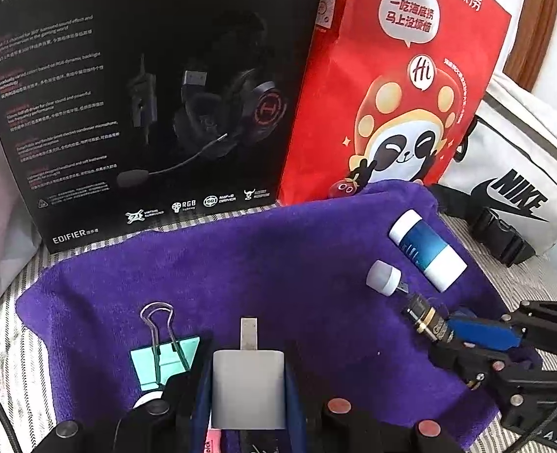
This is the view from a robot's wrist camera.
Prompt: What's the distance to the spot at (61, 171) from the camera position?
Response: roughly 6.2 inches

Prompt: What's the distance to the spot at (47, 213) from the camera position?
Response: roughly 6.7 inches

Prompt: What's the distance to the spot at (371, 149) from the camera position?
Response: roughly 9.9 inches

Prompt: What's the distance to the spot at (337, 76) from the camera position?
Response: roughly 7.6 inches

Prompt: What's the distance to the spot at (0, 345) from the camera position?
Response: roughly 5.3 inches

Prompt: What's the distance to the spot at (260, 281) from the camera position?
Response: roughly 8.4 inches

